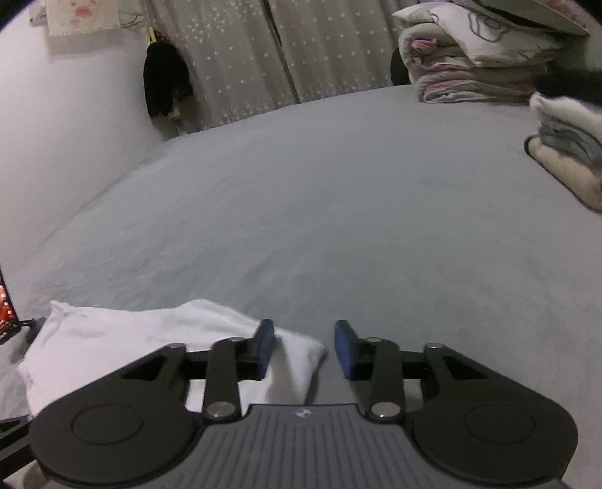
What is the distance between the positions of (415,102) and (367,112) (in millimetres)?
182

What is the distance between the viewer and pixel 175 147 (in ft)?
4.194

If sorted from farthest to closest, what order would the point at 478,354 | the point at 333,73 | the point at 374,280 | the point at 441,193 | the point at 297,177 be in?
1. the point at 333,73
2. the point at 297,177
3. the point at 441,193
4. the point at 374,280
5. the point at 478,354

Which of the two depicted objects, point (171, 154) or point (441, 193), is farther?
point (171, 154)

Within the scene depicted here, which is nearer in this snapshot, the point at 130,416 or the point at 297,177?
the point at 130,416

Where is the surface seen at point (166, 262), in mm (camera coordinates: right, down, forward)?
(-166, 3, 314)

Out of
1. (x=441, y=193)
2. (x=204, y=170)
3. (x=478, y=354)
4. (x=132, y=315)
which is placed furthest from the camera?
(x=204, y=170)

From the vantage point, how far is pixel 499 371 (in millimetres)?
116

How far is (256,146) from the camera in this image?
0.663 m

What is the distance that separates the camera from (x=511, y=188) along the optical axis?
0.243 meters

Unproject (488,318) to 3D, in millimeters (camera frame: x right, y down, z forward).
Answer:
(116, 36, 145)

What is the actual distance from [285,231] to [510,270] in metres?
0.216

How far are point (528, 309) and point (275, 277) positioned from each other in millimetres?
196

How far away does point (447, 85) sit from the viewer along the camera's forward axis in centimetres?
64.4

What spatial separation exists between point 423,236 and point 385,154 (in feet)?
0.743

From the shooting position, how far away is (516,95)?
53.7 cm

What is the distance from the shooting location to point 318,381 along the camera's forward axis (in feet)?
0.441

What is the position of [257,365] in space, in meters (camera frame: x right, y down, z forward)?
(-0.015, 0.035, 0.089)

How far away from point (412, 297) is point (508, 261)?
8.7cm

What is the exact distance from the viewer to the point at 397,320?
0.167m

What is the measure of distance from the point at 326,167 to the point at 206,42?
2483mm

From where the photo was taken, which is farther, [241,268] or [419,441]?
[241,268]

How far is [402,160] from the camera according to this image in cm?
36.6
